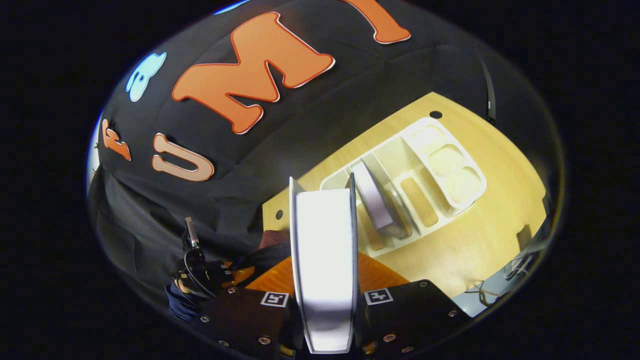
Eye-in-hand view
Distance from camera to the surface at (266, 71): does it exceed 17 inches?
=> nope
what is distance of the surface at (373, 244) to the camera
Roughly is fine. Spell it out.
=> sixteen inches
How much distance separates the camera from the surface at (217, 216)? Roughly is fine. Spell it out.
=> twenty-nine inches
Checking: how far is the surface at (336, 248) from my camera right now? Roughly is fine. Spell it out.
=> four inches
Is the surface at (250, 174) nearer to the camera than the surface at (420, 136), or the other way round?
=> the surface at (420, 136)
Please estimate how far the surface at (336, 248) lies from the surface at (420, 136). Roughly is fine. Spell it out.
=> thirteen inches
